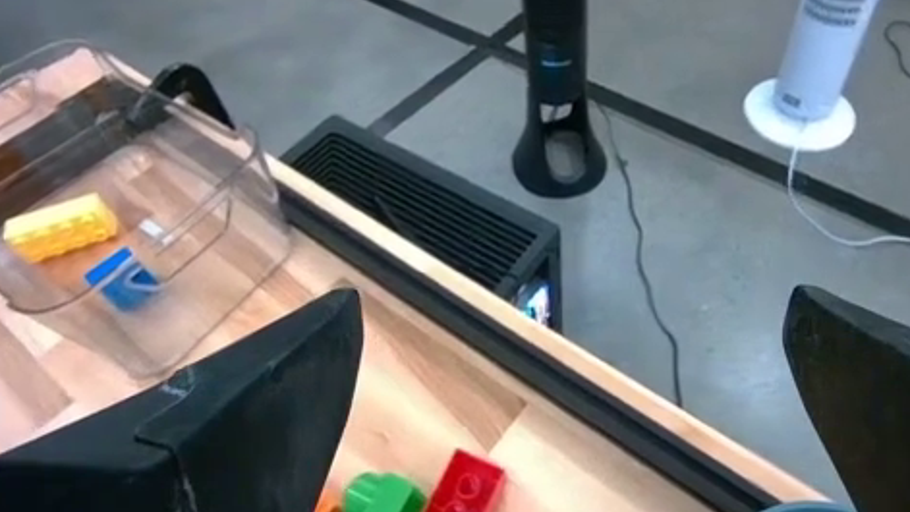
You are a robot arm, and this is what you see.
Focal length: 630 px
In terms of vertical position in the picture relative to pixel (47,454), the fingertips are further up.
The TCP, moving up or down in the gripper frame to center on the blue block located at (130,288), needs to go 0.114 meters down.
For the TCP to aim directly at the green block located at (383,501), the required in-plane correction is 0.089 meters to the left and 0.206 meters down.
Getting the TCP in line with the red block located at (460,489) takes 0.049 meters to the left and 0.209 meters down.
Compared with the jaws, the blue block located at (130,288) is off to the left.
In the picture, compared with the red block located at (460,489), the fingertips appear higher.
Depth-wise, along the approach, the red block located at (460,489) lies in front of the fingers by 0.174 meters.
